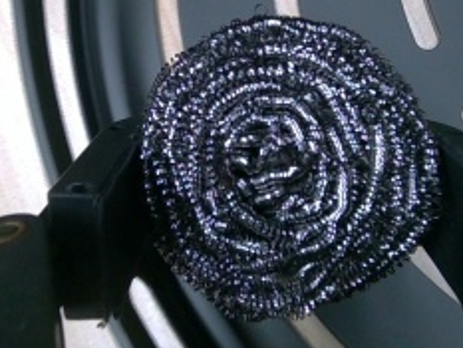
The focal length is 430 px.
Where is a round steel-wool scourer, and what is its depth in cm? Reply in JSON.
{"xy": [291, 152], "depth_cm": 6.4}
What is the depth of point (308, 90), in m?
0.067
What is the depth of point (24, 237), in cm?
6.3
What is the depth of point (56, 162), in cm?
14.6
